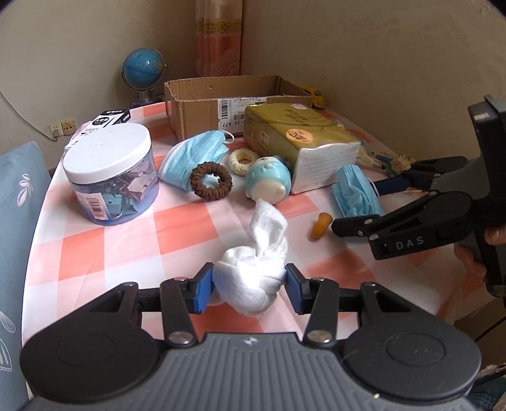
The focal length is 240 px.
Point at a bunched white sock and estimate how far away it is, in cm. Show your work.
Location: (265, 234)
Edge pixels: (230, 248), (284, 271)
Size in the image = sqrt((284 - 230)^2 + (271 - 248)^2) = 59 px
Real size ≈ 3.6 cm
Distance = focal length * real size / size in the image = 240 * 3.6 / 59 = 14.6 cm
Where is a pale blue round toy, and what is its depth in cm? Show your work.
Location: (269, 181)
Edge pixels: (245, 180), (290, 180)
Size in the image = 290 - 245 = 45 px
Real size ≈ 4.4 cm
Distance = focal length * real size / size in the image = 240 * 4.4 / 45 = 23.5 cm
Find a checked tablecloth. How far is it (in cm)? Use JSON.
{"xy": [126, 234], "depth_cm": 20.9}
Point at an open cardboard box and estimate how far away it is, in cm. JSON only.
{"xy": [202, 104], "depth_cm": 29.0}
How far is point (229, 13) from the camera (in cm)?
65.3
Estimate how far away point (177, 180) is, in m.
0.25
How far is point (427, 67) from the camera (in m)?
0.25
